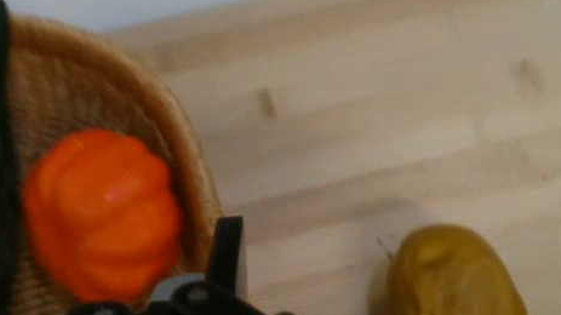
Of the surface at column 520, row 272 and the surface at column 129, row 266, the surface at column 520, row 272 is lower.
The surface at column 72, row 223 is 75 millimetres above the table.
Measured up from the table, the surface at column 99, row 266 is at 61 millimetres.
